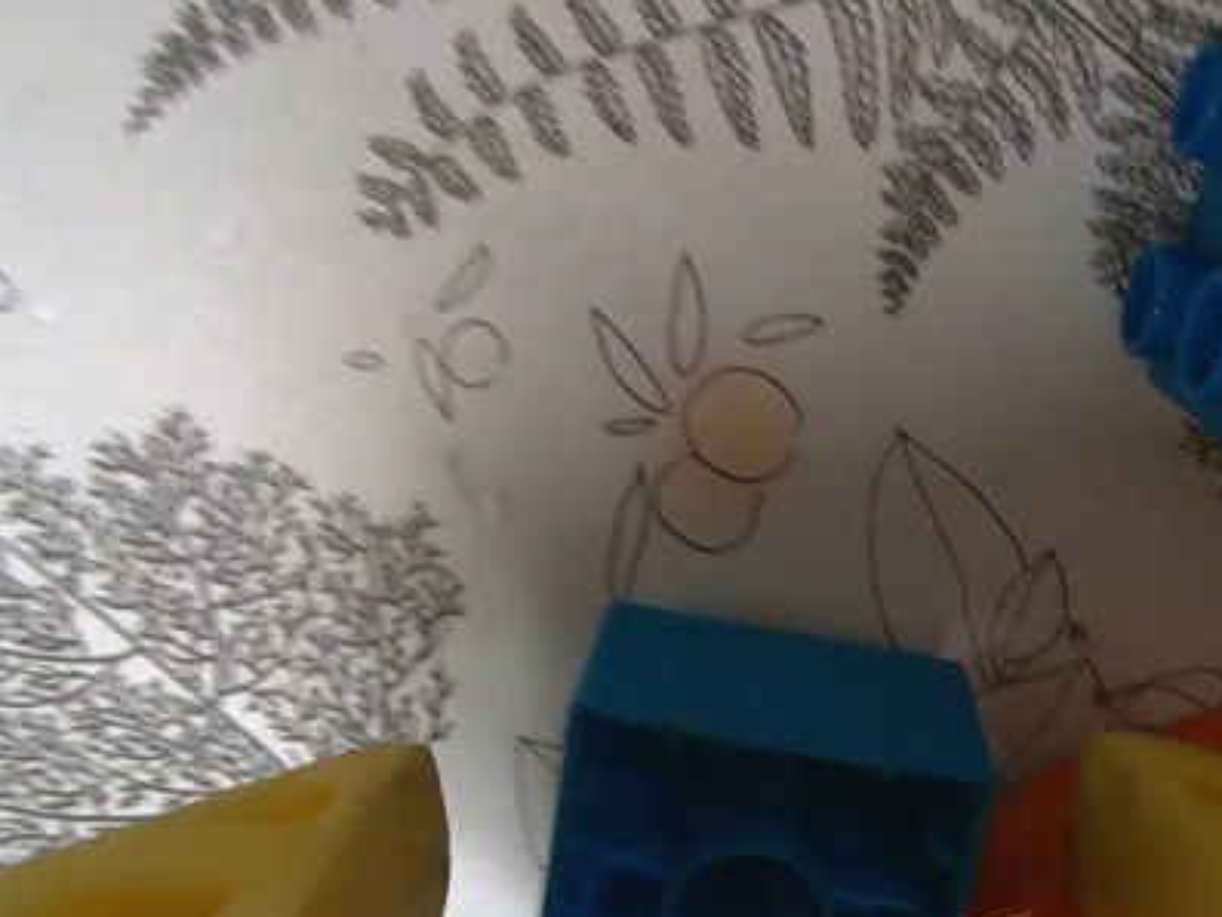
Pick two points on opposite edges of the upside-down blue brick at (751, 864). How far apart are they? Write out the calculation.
Actual size ≈ 3.2 cm
Endpoints: (553, 836), (971, 895)
Size in pixels = sqrt((971 - 553)^2 + (895 - 836)^2) = 422 px
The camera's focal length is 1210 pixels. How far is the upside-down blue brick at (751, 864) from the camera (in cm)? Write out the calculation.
Distance from the camera = focal length * actual size / size in pixels = 1210 * 3.2 / 422 = 9.2 cm
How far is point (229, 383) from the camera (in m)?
0.108
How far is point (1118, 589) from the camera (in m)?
0.108
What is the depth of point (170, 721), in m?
0.115
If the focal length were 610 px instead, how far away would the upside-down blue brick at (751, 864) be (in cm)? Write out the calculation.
Distance from the camera = focal length * actual size / size in pixels = 610 * 3.2 / 422 = 4.6 cm
